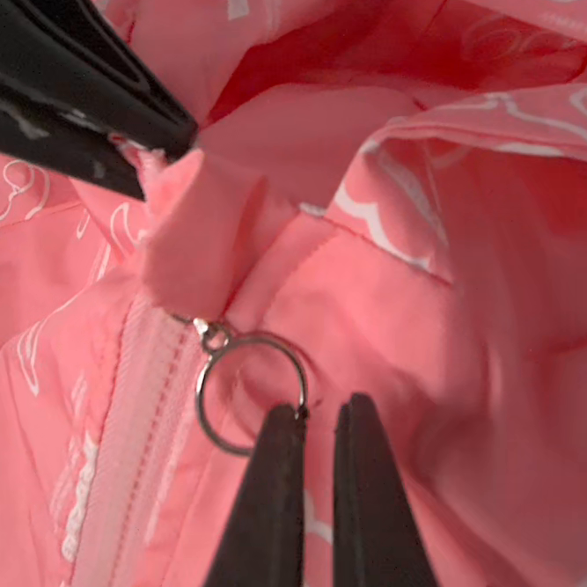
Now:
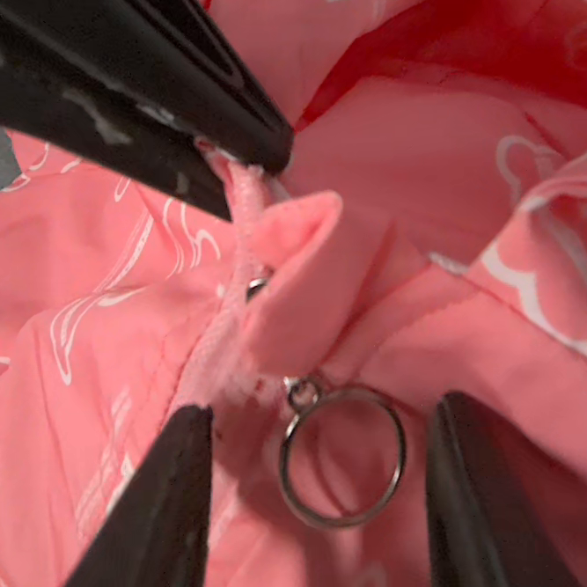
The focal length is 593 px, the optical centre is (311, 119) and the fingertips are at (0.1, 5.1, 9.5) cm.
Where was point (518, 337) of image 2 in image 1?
[372, 263]
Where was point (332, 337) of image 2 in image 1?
[225, 282]
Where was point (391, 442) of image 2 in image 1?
[294, 378]
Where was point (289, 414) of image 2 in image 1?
[205, 358]
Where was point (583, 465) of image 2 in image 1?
[433, 363]
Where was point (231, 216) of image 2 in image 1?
[143, 195]
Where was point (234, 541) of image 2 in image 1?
[181, 489]
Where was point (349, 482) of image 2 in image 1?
[265, 416]
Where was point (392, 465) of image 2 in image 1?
[297, 397]
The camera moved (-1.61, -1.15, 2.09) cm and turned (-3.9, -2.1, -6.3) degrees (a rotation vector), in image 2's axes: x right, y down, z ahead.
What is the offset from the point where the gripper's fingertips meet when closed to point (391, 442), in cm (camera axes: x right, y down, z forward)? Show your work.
In image 1: (294, 378)
Lens distortion: small
With the camera's turn undone = (294, 378) rotated by (3.9, 2.1, 6.3) degrees = (291, 329)
Disparity in y = 329 - 442 = -113 px
Pixels from centre = 329 - 119 = 210 px
Depth = (focal length * move down - pixels from centre * move ahead) / disparity = (593 * (-1.15) - 210 * 2.09) / (-113) = (-681.95 - 438.9) / (-113) = -1120.85 / (-113) = 9.9 cm
Right of the camera: about 1.3 cm
Down from the camera: about 5.0 cm
From the fingertips = (right, down, depth) - fingertips = (1.3, 5.0, 9.9) - (0.1, 5.1, 9.5) = (1.2, -0.1, 0.4) cm
If I closed now, would that point be between the fingertips? yes
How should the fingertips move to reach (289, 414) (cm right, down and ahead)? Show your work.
In image 1: (205, 358)
Lens distortion: small
With the camera's turn undone = (205, 358) rotated by (3.9, 2.1, 6.3) degrees = (207, 300)
Disparity in y = 300 - 414 = -114 px
Pixels from centre = 300 - 119 = 181 px
Depth = (focal length * move down - pixels from centre * move ahead) / disparity = (593 * (-1.15) - 181 * 2.09) / (-114) = (-681.95 - 378.29) / (-114) = -1060.24 / (-114) = 9.3 cm
Right of the camera: about -0.3 cm
Down from the camera: about 4.3 cm
From the fingertips = (right, down, depth) - fingertips = (-0.3, 4.3, 9.3) - (0.1, 5.1, 9.5) = (-0.4, -0.8, -0.2) cm
If I closed now, would that point be between the fingertips? yes
